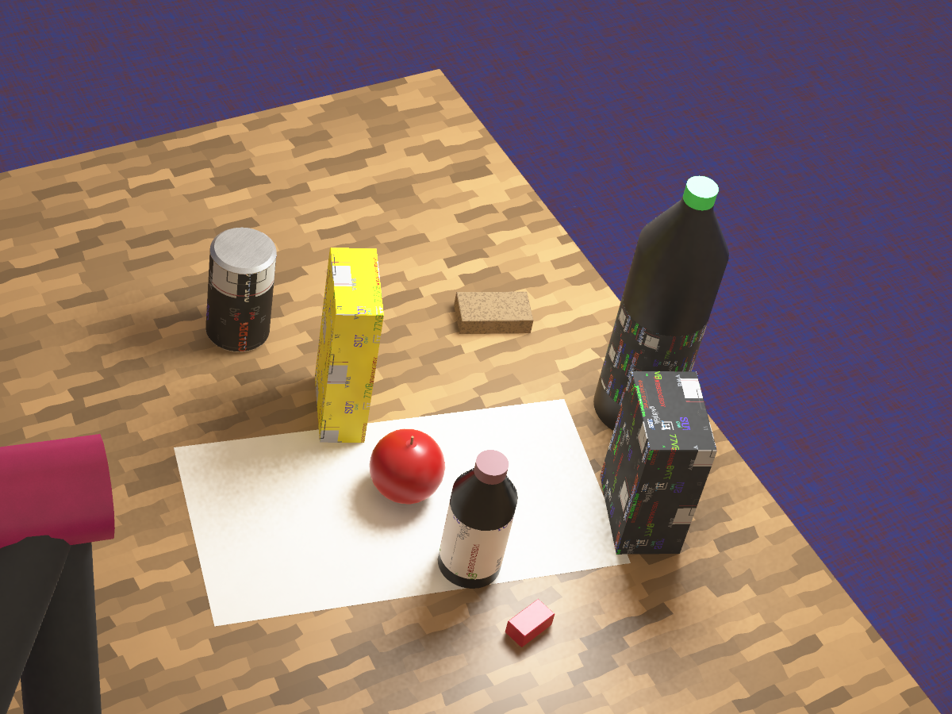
The point at 906,475 lies at roughly 10.4 ft from the camera.
The can at pixel 240,289 lies at roughly 6.2 ft from the camera.
The bottle at pixel 666,295 lies at roughly 5.9 ft from the camera.
The box at pixel 493,312 lies at roughly 6.6 ft from the camera.
The point at 709,262 lies at roughly 5.9 ft from the camera.
